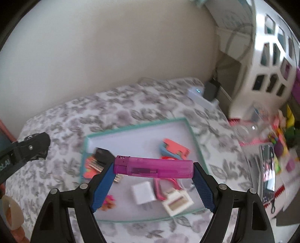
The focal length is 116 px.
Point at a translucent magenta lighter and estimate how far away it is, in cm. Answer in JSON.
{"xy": [154, 167], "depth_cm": 10.7}
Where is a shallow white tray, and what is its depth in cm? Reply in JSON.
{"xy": [195, 142], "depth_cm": 26.7}
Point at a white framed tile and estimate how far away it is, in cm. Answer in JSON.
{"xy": [177, 203], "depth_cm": 18.1}
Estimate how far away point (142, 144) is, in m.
0.299
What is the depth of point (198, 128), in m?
0.316
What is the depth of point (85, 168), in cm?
23.9
